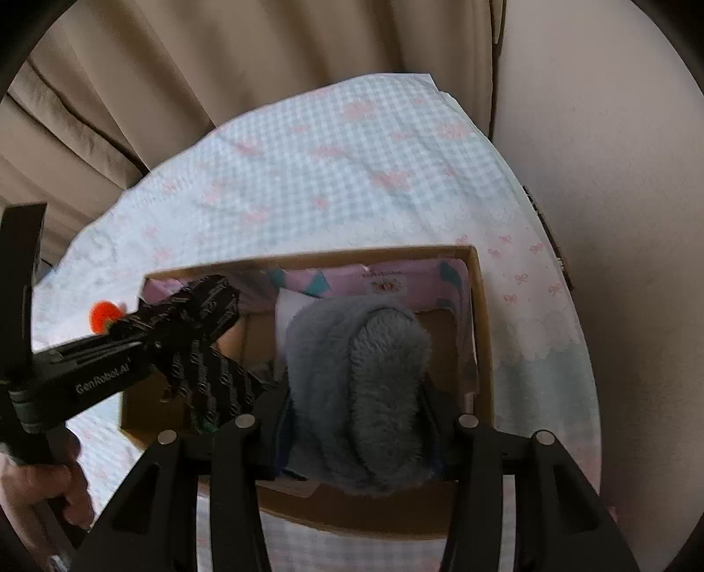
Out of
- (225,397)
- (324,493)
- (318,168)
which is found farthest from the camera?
(318,168)

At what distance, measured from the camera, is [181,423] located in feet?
0.800

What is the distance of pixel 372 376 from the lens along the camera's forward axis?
8.2cm

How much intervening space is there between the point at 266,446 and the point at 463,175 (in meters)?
0.331

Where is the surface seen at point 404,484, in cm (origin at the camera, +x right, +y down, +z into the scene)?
(1.9, 6.7, 8.1)

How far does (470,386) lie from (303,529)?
8.29 inches

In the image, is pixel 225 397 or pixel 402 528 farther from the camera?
pixel 225 397

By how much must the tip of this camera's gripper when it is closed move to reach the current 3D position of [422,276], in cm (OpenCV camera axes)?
(4.7, -5.3, 5.0)

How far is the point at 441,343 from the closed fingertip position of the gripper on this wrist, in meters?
0.116

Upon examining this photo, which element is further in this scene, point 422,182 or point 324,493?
point 422,182

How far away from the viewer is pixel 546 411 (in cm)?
17.0

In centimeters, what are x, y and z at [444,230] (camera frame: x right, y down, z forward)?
(9.6, -7.4, 26.2)

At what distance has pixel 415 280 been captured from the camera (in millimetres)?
183

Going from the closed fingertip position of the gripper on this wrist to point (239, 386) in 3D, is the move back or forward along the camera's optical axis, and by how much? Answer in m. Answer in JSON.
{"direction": "forward", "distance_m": 0.047}

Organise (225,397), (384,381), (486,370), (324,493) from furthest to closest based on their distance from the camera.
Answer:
(225,397), (324,493), (486,370), (384,381)

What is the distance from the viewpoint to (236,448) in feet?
0.208

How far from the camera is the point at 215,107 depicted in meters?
0.487

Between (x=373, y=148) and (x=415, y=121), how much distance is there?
0.278 ft

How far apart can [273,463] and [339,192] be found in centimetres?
31.6

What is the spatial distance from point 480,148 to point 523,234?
14.9cm

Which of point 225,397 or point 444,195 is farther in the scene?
point 444,195

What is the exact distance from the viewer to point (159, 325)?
0.480ft

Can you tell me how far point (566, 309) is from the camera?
0.192 metres

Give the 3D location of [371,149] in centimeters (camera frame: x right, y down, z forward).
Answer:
(2.8, -21.0, 33.2)

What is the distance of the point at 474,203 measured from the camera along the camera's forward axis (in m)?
0.264

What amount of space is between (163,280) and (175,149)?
61.2 cm

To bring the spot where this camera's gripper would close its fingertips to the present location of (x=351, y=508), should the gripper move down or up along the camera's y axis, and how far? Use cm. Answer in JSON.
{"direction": "down", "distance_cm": 8.4}
